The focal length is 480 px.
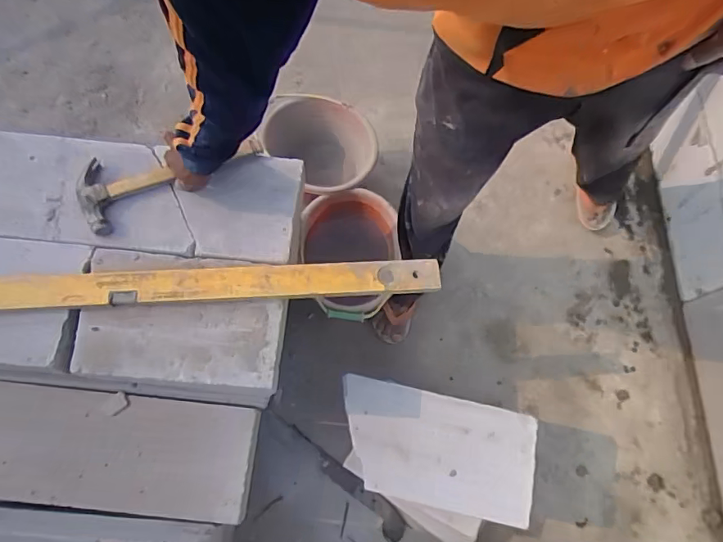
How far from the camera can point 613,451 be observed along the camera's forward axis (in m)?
1.183

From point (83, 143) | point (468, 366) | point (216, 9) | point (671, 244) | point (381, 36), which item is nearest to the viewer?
point (216, 9)

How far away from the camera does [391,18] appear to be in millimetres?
1525

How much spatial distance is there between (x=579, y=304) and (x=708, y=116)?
572 millimetres

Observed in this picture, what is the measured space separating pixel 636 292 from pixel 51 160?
1407mm

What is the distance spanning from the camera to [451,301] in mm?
1293

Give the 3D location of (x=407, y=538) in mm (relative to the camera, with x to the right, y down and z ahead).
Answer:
(102, 600, 1075)

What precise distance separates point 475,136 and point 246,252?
1.302 ft

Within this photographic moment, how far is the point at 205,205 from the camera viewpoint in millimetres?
801

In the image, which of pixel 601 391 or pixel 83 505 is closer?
pixel 83 505

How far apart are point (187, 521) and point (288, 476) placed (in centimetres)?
32.0

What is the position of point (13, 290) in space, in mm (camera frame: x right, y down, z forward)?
(-541, 30, 725)

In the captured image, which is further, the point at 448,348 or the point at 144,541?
the point at 448,348

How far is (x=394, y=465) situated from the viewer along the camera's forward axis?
89.5cm

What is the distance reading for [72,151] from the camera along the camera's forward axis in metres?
0.830

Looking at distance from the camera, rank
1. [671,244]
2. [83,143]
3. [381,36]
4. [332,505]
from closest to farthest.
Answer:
1. [83,143]
2. [332,505]
3. [671,244]
4. [381,36]

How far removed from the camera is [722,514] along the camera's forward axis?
1.128m

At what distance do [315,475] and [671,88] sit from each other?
1.005 metres

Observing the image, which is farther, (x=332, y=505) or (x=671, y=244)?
(x=671, y=244)

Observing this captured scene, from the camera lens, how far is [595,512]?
1123 millimetres

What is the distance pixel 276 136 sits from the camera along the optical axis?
1315 millimetres

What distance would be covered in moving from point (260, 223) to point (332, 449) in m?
0.621

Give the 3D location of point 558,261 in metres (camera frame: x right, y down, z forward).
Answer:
(0.550, -0.026, 1.358)
